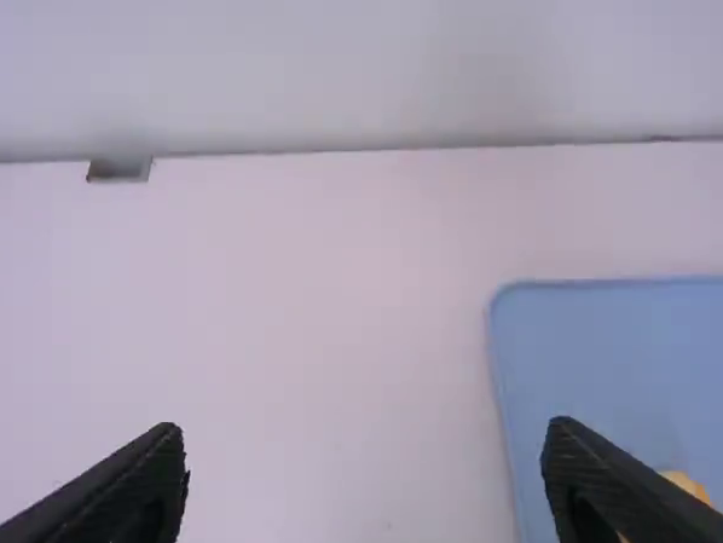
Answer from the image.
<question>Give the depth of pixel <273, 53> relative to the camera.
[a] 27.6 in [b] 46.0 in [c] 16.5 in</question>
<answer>[c] 16.5 in</answer>
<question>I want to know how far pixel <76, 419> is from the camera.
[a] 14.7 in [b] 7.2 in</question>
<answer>[a] 14.7 in</answer>
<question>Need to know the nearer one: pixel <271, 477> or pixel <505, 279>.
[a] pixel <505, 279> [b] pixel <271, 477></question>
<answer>[b] pixel <271, 477></answer>
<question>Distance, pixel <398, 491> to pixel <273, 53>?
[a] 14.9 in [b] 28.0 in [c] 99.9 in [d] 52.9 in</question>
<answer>[a] 14.9 in</answer>
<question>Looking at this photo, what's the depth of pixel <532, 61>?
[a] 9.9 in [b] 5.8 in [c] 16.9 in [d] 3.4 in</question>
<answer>[c] 16.9 in</answer>
